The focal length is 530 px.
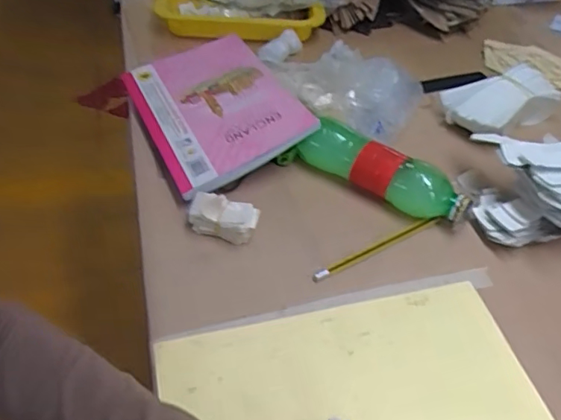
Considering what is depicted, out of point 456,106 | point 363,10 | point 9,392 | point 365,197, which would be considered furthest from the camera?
point 363,10

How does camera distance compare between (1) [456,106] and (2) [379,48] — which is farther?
(2) [379,48]

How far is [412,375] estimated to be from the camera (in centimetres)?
46.3

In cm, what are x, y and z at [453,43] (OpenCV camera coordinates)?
(26.2, -25.2, 79.7)

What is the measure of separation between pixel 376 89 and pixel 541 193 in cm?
21.9

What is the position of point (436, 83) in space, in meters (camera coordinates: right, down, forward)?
(0.217, -0.175, 0.732)

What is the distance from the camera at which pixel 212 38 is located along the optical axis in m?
0.768

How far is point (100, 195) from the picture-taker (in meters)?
1.393

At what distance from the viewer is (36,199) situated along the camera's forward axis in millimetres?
1482

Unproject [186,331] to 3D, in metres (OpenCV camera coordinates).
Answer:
(-0.085, 0.111, 0.485)

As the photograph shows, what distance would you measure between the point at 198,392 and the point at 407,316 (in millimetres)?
203

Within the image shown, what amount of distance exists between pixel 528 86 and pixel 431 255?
0.282m

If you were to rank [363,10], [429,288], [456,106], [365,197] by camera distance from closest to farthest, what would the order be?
[429,288] < [365,197] < [456,106] < [363,10]

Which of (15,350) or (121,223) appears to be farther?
(121,223)

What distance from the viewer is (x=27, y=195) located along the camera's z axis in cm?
148.7

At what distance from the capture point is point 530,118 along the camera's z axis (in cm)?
69.2

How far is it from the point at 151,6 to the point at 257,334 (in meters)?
0.522

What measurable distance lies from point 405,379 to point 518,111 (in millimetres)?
382

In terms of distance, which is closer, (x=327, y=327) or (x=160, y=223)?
(x=327, y=327)

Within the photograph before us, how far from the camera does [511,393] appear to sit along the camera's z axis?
1.488ft

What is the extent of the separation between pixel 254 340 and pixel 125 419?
148mm

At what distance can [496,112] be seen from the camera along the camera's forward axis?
0.651m

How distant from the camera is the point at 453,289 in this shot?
1.716 feet
